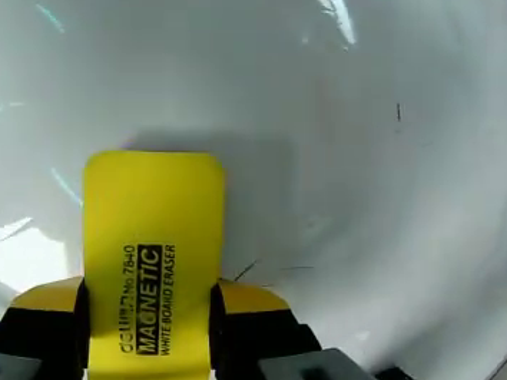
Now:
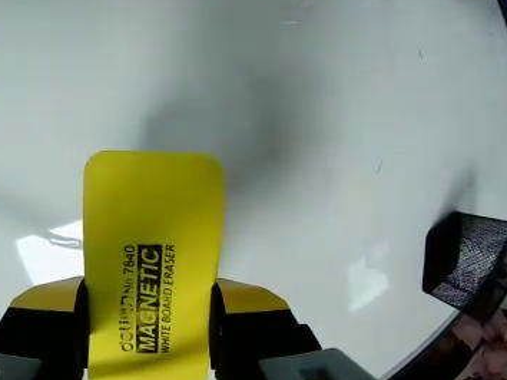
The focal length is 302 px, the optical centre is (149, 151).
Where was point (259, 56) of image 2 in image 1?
[52, 60]
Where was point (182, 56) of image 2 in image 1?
out of view
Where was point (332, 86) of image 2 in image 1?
[164, 123]
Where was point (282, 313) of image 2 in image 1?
on the gripper
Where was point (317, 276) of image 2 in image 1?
out of view
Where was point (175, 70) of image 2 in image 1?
out of view
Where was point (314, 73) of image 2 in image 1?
[133, 96]
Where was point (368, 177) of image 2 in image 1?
hidden
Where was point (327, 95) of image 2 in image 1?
[146, 134]
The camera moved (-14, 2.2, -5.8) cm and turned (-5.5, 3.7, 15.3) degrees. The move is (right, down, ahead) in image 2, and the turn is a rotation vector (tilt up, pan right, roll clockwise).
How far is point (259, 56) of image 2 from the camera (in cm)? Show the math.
In image 1: (52, 60)
Lens distortion: too large to triangulate
Estimated depth: about 18.5 cm
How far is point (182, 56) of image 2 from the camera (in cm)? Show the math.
In image 1: out of view, so can't triangulate
Estimated depth: about 18.3 cm
